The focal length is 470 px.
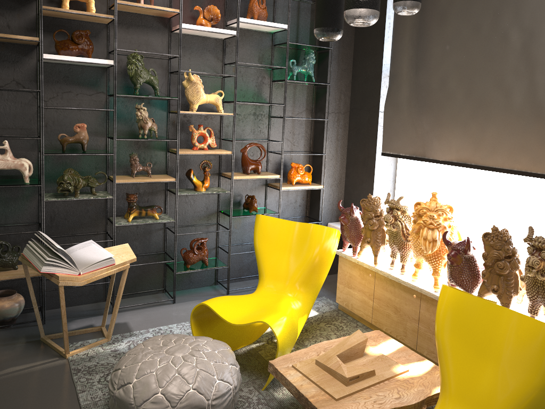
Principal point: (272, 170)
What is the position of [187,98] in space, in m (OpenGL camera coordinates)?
(-0.71, 0.60, -3.94)

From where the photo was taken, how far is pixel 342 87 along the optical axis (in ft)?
15.4

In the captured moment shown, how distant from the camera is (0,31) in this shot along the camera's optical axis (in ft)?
11.0

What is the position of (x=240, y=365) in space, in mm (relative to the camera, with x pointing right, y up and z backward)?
(-206, -1265, -3060)

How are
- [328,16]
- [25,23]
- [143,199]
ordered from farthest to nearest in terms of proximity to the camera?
[143,199]
[25,23]
[328,16]

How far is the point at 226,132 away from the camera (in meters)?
4.33

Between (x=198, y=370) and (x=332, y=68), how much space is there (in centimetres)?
316

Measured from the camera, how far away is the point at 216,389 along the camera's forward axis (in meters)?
2.30

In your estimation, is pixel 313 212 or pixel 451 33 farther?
pixel 313 212

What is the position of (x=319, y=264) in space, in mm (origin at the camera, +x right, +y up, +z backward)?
(322, -654, -3255)

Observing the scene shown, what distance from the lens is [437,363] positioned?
10.2ft

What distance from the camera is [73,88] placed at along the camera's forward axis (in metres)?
3.65

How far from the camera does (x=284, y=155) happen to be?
15.3ft

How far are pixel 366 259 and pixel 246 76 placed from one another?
196 cm

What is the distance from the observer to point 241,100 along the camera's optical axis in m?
4.36

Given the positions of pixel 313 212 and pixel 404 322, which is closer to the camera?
pixel 404 322

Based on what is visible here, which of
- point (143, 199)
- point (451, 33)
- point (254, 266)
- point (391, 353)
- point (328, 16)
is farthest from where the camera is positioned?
point (254, 266)

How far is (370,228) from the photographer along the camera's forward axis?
3573 millimetres

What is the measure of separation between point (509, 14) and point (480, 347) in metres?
2.34

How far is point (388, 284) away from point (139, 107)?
7.63 feet

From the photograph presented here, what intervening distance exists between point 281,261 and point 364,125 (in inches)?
71.5

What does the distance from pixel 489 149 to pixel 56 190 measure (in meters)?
3.28

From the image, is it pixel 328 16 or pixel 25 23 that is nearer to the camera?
pixel 328 16
